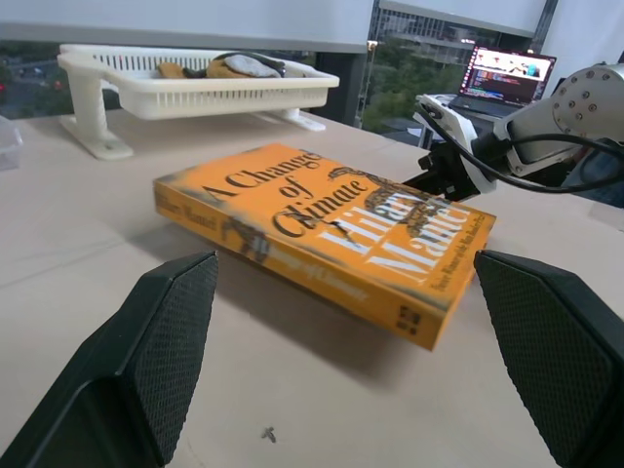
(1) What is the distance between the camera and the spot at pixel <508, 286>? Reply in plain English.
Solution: The range from the camera to the spot at pixel <508, 286> is 0.088 m.
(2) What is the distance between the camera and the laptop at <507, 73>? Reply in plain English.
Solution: The range from the camera to the laptop at <507, 73> is 1.356 m.
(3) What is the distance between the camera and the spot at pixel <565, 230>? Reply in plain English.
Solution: The range from the camera to the spot at pixel <565, 230> is 0.477 m.
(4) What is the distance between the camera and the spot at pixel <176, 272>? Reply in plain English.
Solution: The range from the camera to the spot at pixel <176, 272> is 0.080 m.
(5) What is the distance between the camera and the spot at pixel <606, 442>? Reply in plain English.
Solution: The range from the camera to the spot at pixel <606, 442> is 0.060 m.
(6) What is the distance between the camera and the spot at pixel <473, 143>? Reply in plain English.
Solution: The range from the camera to the spot at pixel <473, 143> is 0.369 m.
